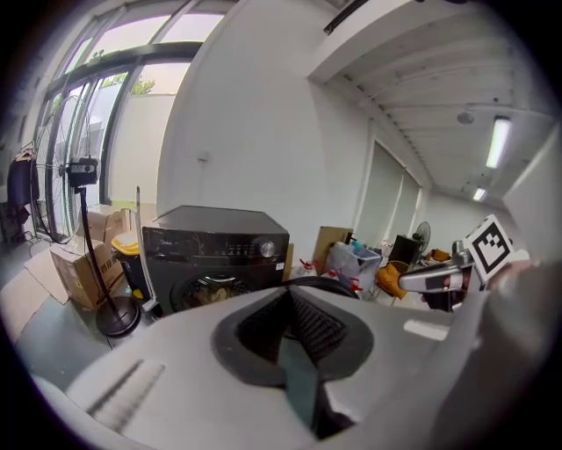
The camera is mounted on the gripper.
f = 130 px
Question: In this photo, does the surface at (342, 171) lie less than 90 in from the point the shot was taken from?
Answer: Yes.

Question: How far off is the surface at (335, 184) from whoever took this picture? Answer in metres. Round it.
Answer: 1.48 m.

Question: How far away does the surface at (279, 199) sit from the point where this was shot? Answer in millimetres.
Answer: 1277 mm.

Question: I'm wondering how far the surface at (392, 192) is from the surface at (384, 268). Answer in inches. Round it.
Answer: 72 in.

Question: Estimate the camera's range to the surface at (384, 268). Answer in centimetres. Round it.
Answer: 153 cm.

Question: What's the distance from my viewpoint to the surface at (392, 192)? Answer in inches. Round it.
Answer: 93 in.

